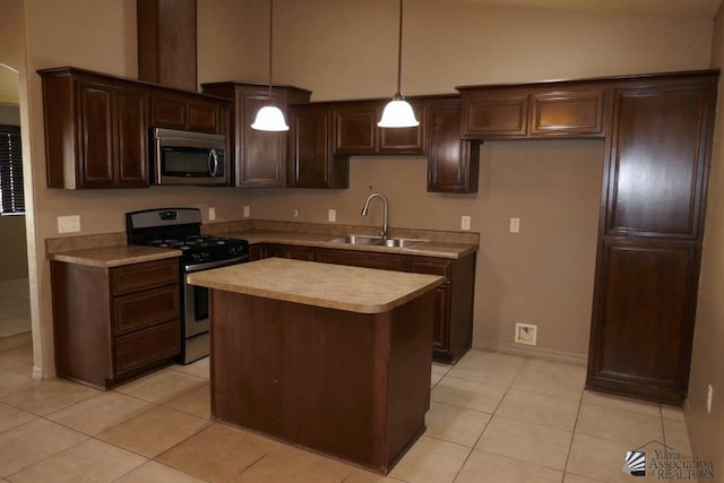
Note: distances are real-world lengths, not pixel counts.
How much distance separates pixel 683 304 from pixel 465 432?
5.61 ft

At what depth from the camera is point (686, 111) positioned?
3318mm

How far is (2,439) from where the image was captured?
2.92 m

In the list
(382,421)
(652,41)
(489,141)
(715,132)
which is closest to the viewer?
(382,421)

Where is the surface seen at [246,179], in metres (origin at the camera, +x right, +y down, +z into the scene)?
(-1.12, -0.60, 4.96)

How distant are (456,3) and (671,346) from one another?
320 centimetres

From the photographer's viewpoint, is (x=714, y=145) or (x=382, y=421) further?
(x=714, y=145)

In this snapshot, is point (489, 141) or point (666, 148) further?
point (489, 141)

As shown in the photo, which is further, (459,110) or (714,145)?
(459,110)

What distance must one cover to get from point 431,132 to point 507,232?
42.6 inches

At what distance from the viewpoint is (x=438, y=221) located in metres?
4.72

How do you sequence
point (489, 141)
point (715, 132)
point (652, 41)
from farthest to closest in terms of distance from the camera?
point (489, 141)
point (652, 41)
point (715, 132)

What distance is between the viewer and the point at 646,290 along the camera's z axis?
351cm

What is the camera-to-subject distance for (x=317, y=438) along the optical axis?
281 centimetres

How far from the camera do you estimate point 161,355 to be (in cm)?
394

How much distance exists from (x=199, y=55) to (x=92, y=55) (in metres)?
1.14

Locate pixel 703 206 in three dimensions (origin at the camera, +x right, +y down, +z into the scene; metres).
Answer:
(2.19, -0.22, 3.29)

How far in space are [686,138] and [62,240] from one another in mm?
4402

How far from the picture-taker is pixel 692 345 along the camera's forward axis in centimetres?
337

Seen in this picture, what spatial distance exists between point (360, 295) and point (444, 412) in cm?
129

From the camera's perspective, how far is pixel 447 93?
14.8ft

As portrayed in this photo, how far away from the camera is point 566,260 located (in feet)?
14.0

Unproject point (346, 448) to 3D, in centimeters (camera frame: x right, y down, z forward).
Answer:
(-8, 110, 272)
